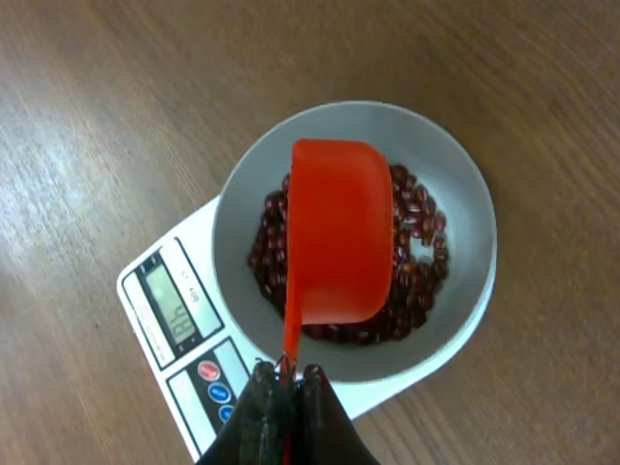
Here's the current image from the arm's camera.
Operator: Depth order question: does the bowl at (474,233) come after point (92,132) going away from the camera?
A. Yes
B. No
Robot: B
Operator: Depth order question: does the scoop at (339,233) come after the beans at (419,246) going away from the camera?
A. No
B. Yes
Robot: A
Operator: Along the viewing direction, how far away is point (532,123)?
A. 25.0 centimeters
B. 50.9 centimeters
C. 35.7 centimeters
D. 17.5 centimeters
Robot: A
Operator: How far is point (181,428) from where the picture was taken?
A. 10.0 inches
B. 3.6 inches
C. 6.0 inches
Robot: A
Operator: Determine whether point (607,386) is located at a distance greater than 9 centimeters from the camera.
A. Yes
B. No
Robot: A
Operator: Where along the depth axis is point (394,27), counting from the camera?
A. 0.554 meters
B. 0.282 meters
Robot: B
